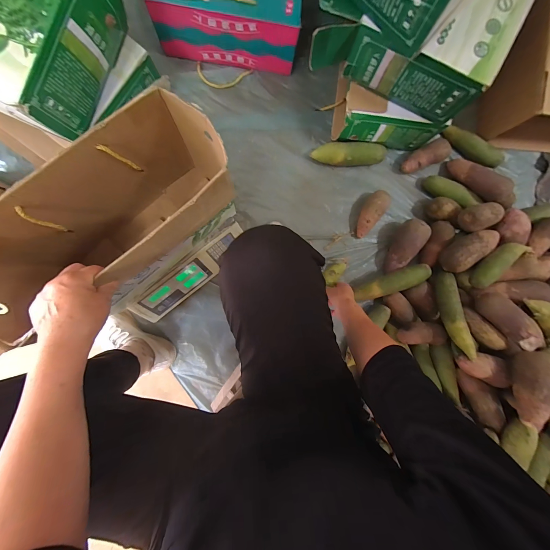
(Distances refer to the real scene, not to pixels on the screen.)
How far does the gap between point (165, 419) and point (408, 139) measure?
0.867m

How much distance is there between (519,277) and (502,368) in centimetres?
25.7

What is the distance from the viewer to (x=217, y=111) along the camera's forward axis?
0.663m

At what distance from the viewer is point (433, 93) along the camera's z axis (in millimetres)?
513

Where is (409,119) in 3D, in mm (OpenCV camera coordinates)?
(320, -369, 584)

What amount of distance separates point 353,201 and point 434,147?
26.7cm

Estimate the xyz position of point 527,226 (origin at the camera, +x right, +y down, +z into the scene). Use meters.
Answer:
(0.678, -0.131, 0.662)

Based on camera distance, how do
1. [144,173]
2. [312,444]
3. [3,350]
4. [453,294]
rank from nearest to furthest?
1. [312,444]
2. [3,350]
3. [144,173]
4. [453,294]

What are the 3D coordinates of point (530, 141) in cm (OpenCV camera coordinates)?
(85.5, -44.5, 82.2)

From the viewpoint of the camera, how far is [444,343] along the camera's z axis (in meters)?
0.672

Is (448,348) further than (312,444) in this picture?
Yes

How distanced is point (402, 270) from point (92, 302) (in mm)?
694

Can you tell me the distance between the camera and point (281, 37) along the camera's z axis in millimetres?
576

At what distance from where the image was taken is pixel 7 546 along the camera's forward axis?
19.2 centimetres

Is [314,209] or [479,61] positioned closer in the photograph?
[479,61]

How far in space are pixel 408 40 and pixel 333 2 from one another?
0.537 feet

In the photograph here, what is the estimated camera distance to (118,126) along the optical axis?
329 mm

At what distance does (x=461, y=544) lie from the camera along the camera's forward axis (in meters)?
0.149

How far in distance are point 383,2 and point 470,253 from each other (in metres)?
0.566

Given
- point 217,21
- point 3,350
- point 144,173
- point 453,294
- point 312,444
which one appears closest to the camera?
point 312,444

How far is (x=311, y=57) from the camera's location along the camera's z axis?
0.481 meters

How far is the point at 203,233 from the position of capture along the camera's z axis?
1.636 feet

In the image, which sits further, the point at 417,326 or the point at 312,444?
the point at 417,326
